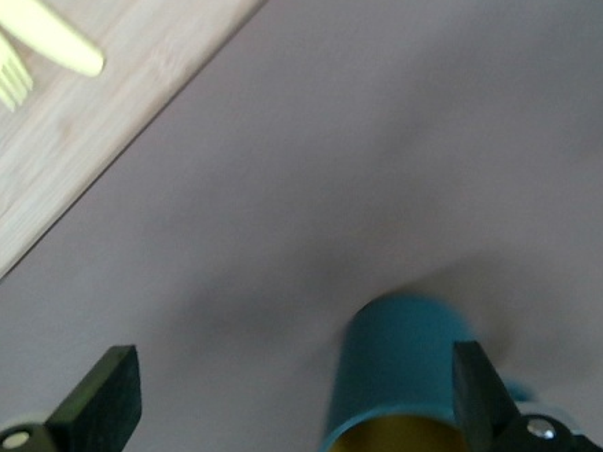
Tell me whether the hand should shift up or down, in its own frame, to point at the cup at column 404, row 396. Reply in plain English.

It's down.

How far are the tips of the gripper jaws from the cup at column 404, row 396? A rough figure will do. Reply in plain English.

My estimate: 6 centimeters.

